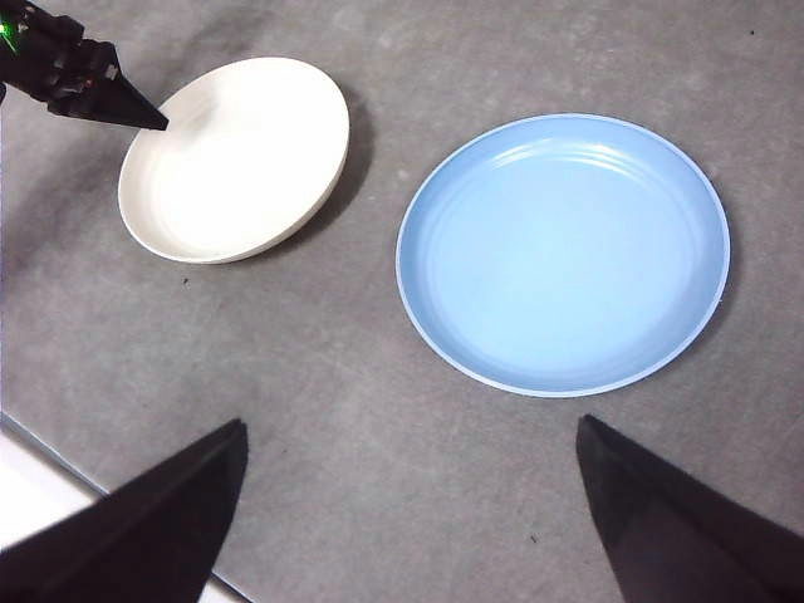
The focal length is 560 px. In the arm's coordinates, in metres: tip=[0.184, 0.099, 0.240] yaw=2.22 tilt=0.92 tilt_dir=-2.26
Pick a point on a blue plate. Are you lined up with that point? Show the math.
Blue plate: pixel (565, 250)
Going straight down, the gripper lands at: (528, 545)
Gap right in the picture ≈ 0.043 m
Gap up in the picture ≈ 0.176 m
Picture right, in the arm's axes = (cos(yaw), sin(yaw)) = (cos(2.22), sin(2.22)) = (-0.605, 0.797)
Picture up, in the arm's axes = (-sin(yaw), cos(yaw)) = (-0.797, -0.605)
Move = gap right * picture right + gap up * picture up = 0.043 * (-0.605, 0.797) + 0.176 * (-0.797, -0.605) = (-0.166, -0.072) m
New position = tip + move = (0.184, 0.099) + (-0.166, -0.072) = (0.018, 0.027) m
Distance to move = sqrt((-0.166)^2 + (-0.072)^2) = 0.181 m
Lined up (within 0.02 m)? 0.181 >= 0.02, so no
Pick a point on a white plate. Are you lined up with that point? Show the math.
White plate: pixel (238, 157)
Going straight down, the gripper lands at: (528, 545)
Gap right in the picture ≈ -0.207 m
Gap up in the picture ≈ 0.299 m
Picture right, in the arm's axes = (cos(yaw), sin(yaw)) = (cos(2.22), sin(2.22)) = (-0.605, 0.797)
Picture up, in the arm's axes = (-sin(yaw), cos(yaw)) = (-0.797, -0.605)
Move = gap right * picture right + gap up * picture up = -0.207 * (-0.605, 0.797) + 0.299 * (-0.797, -0.605) = (-0.113, -0.346) m
New position = tip + move = (0.184, 0.099) + (-0.113, -0.346) = (0.071, -0.247) m
Distance to move = sqrt((-0.113)^2 + (-0.346)^2) = 0.364 m
Lined up (within 0.02 m)? 0.364 >= 0.02, so no
